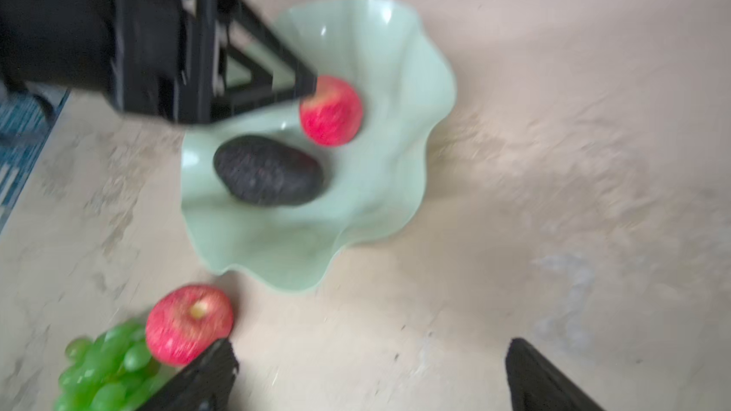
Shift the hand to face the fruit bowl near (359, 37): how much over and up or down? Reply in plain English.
Translate 0.2 inches left and 3.4 inches up.
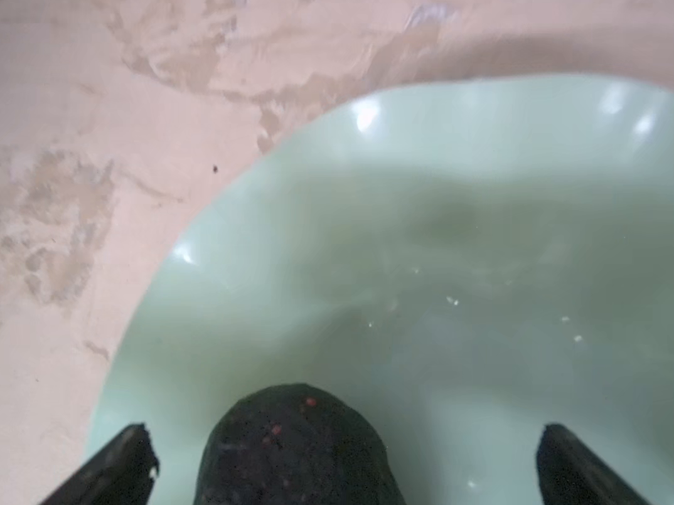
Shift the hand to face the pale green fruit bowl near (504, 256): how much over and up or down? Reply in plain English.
Translate 2.2 inches right and 0.5 inches up.
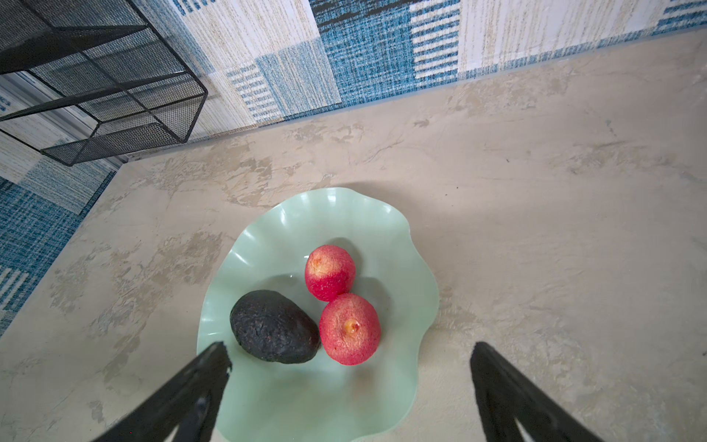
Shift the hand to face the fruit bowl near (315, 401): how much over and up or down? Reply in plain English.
Translate 1.1 inches left and 5.7 inches down.
